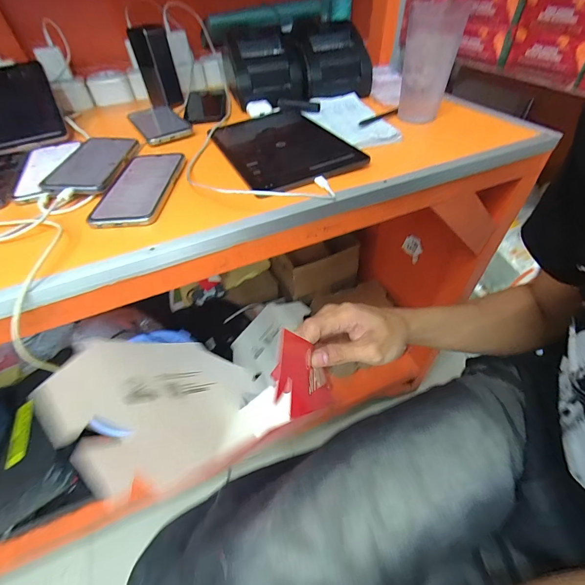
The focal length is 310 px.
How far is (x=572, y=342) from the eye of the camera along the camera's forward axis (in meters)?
0.297

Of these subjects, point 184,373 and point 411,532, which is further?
point 184,373

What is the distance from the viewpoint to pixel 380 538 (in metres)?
0.232

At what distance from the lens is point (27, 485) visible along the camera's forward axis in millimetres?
674

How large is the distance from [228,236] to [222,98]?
648 mm

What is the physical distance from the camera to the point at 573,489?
11.42 inches

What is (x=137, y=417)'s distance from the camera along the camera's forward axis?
0.289 m

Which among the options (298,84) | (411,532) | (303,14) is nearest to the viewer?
(411,532)

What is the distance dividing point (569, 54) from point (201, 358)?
3.230 feet

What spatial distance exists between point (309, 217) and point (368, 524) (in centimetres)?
29.6

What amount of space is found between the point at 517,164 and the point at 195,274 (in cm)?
49.3

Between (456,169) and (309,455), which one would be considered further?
(456,169)

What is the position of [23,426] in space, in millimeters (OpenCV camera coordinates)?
(-654, 325, 763)

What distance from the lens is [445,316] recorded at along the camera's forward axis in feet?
1.150

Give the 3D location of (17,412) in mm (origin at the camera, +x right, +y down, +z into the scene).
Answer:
(-696, 303, 795)

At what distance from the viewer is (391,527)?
0.240m

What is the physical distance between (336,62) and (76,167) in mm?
511

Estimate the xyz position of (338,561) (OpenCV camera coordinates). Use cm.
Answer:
(3.1, 18.3, 21.4)

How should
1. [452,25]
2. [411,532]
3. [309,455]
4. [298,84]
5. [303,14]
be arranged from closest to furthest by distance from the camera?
[411,532] < [309,455] < [452,25] < [298,84] < [303,14]

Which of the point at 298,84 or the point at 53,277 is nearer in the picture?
the point at 53,277

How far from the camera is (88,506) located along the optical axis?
747 mm

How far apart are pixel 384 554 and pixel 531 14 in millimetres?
1049

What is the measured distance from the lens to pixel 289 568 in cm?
20.5
